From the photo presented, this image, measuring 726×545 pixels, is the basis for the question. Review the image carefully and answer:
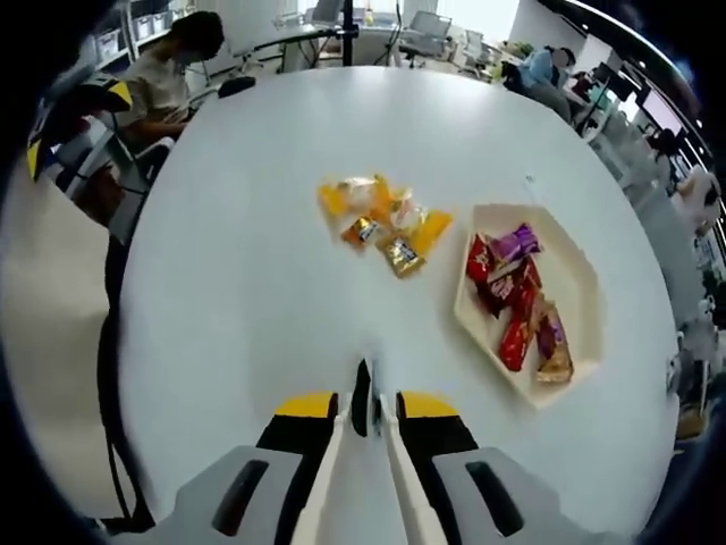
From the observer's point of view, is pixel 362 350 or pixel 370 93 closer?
pixel 362 350

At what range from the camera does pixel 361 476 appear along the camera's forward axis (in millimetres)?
139

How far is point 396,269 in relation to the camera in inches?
8.13

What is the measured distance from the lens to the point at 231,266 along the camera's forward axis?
0.663ft

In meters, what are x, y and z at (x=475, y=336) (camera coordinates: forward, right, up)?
(0.173, 0.086, -0.045)

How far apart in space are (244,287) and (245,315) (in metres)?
0.026

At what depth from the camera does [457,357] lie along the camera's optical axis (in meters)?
0.182

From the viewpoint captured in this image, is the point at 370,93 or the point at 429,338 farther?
the point at 370,93

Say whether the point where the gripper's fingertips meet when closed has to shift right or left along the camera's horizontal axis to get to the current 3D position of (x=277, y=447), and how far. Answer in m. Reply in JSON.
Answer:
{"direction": "left", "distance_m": 0.039}

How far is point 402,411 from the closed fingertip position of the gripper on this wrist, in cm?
4.6

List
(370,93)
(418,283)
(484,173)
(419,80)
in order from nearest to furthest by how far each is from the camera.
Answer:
1. (418,283)
2. (484,173)
3. (370,93)
4. (419,80)

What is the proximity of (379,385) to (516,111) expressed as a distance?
69.8cm

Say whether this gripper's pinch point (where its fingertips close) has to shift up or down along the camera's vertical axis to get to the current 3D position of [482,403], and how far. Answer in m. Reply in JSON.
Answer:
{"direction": "down", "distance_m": 0.049}

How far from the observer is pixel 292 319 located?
0.614ft

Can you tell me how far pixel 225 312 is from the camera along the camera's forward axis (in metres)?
0.184

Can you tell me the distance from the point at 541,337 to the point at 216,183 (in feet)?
1.327

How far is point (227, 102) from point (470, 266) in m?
0.578

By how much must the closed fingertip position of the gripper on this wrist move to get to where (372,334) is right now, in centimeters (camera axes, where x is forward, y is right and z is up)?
(5.9, -0.7, 1.2)

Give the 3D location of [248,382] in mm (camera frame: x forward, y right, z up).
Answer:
(163, -95, -82)

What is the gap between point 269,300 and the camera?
0.630ft

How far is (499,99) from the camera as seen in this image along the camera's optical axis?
1.466ft

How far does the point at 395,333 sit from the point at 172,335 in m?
0.209

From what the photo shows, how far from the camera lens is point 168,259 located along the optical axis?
7.90 inches

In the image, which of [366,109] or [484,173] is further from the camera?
[366,109]

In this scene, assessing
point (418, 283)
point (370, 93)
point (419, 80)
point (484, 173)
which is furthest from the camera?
point (419, 80)

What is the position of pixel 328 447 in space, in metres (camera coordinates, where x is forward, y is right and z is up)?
(0.061, -0.012, -0.052)

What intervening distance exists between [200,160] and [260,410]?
351 mm
